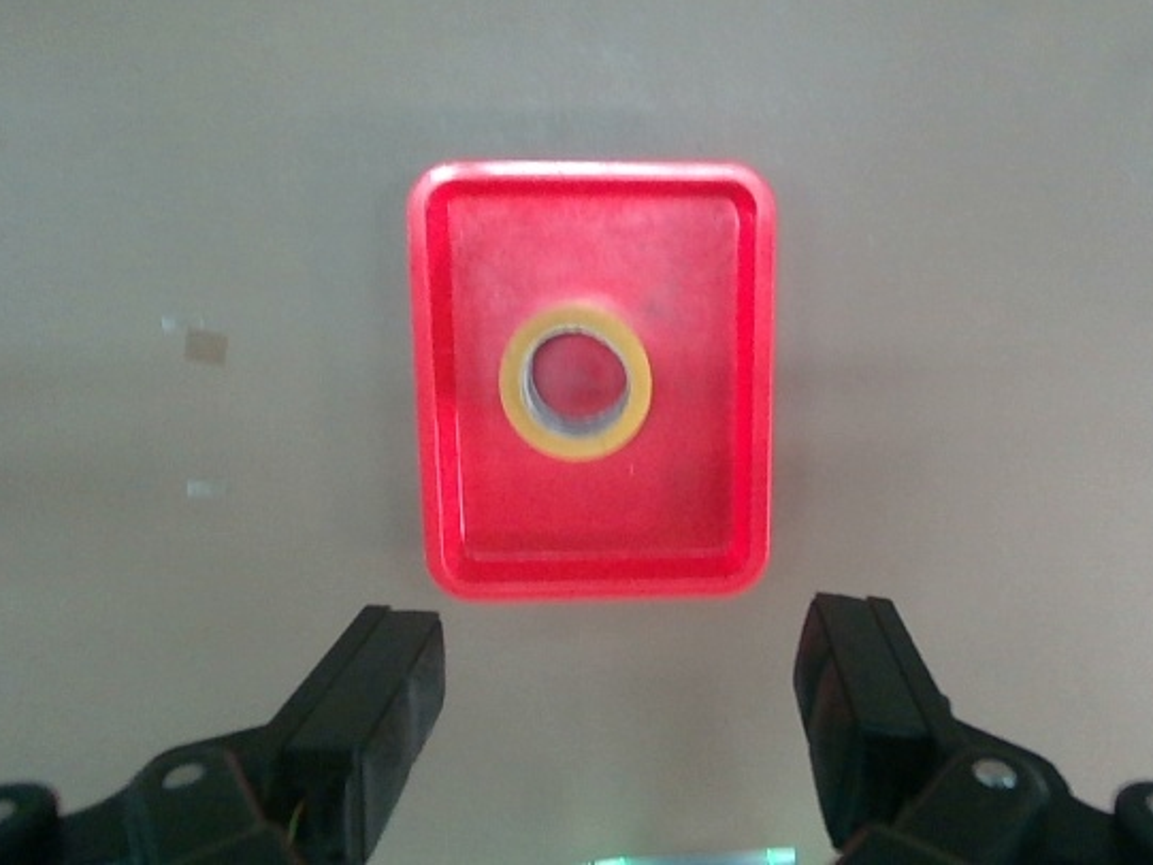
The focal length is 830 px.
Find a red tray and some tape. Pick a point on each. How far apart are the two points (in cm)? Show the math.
Red tray: at (595, 295), depth ≈ 63.2 cm
Tape: at (561, 437), depth ≈ 60.6 cm
Offset across the image ≈ 10.9 cm
Depth offset = 63.2 - 60.6 = 2.6 cm
Straight-line distance = √(offset across the image² + depth offset²) = √(10.9² + 2.6²) = 11.2 cm
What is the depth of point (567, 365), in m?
0.641
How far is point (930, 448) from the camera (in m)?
0.668
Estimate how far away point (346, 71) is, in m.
0.599
